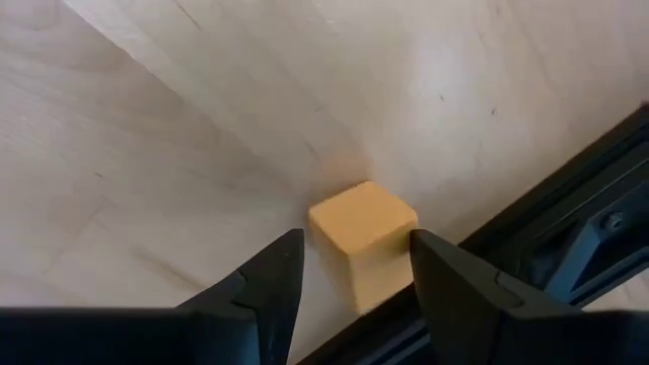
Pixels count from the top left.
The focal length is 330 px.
lateral move to align with the black frame rail at (568, 233): 87 millimetres right
fingertips → the tan cube at (362, 228): 4 millimetres
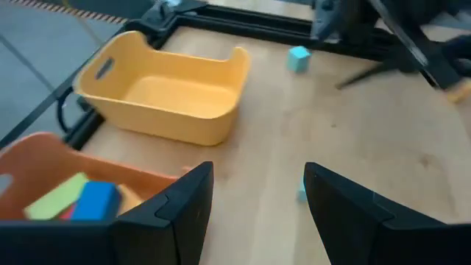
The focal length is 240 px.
lateral move to align with the green block at (57, 196): 203 millimetres left
fingertips → the blue block at (96, 200): 186 millimetres
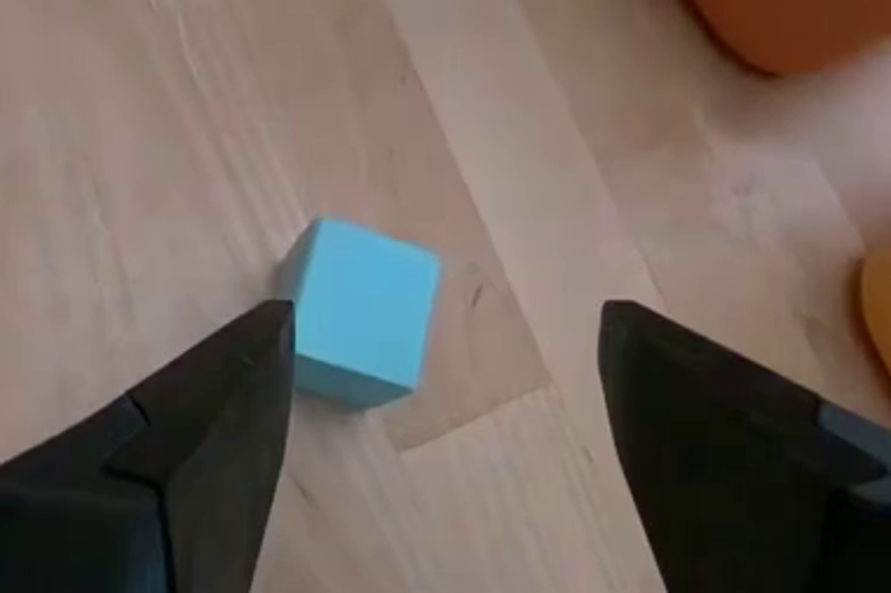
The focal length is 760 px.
lateral move to align with the light blue cube at (364, 310): 13 millimetres left
